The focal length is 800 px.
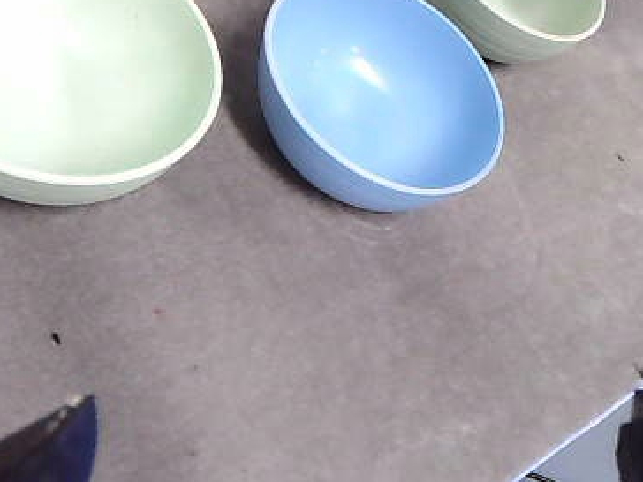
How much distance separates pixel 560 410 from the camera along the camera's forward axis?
0.425 m

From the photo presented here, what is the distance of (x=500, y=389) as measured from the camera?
0.415m

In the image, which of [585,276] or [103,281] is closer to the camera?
[103,281]

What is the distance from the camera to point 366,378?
38.3cm

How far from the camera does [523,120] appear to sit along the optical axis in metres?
0.531

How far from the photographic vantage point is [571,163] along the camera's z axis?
20.88 inches

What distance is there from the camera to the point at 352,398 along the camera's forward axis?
0.375 m

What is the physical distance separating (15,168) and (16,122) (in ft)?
0.256

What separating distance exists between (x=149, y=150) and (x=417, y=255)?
0.157 metres

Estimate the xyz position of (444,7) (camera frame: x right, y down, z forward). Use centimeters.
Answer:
(7.7, -14.6, 50.1)

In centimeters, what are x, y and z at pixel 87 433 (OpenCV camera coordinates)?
(-3.2, 2.6, 11.1)

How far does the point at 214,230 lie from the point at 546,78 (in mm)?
295

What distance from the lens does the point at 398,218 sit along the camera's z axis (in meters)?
0.443

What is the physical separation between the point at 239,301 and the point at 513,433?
157 mm

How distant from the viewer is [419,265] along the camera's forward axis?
432 millimetres

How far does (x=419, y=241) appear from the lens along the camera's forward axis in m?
0.441

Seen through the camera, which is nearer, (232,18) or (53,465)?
(53,465)

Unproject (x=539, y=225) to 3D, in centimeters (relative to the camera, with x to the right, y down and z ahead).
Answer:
(13.4, -1.0, 48.8)

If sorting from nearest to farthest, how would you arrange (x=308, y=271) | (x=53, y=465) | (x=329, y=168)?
(x=53, y=465), (x=329, y=168), (x=308, y=271)

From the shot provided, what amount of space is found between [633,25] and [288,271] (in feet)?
1.369

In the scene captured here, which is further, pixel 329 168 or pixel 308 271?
pixel 308 271

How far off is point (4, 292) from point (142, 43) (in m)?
0.135

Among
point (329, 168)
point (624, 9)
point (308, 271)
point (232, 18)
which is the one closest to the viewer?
point (329, 168)
